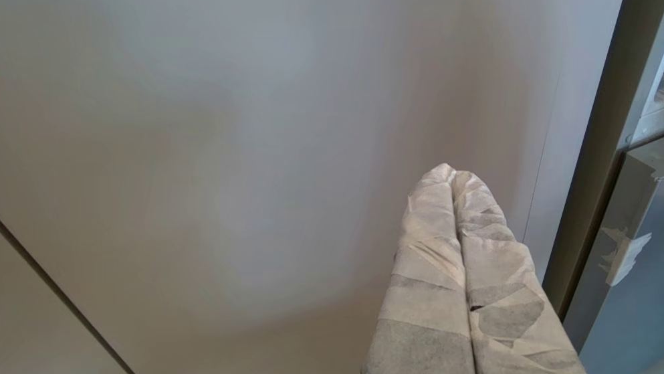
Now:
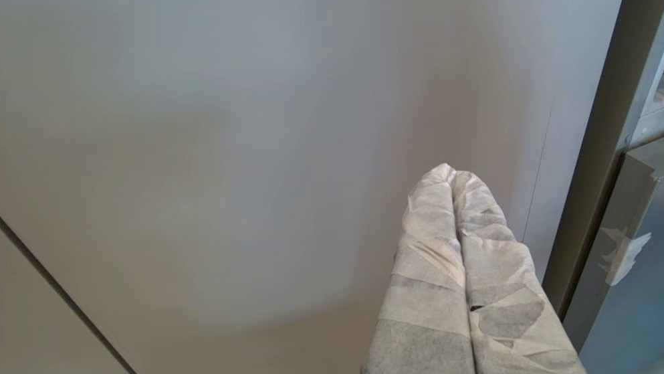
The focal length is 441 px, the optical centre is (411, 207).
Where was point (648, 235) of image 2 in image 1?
[648, 235]
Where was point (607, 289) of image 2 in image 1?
[607, 289]
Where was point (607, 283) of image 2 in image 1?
[607, 283]
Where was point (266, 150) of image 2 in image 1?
[265, 151]
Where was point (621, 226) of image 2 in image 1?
[622, 226]
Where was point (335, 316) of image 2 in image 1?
[334, 317]
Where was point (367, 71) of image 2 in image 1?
[366, 70]
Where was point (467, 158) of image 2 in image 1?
[468, 158]
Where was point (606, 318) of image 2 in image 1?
[607, 318]
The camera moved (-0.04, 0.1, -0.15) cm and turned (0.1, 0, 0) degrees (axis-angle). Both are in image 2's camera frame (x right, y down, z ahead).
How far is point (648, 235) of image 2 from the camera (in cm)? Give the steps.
In image 1: (648, 235)
Lens distortion: small
Without the rotation = (648, 235) rotated by (-0.1, 0, 0) degrees = (648, 236)
Shift in y = 236 - 235 = 1 px, too small to triangulate
Estimated depth ≈ 57.3 cm
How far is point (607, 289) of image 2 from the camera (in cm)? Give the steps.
In image 1: (607, 289)
Lens distortion: small
Without the rotation = (607, 289) rotated by (-0.1, 0, 0) degrees = (607, 290)
Shift in y = 290 - 289 = 1 px, too small to triangulate
Estimated depth ≈ 62.4 cm
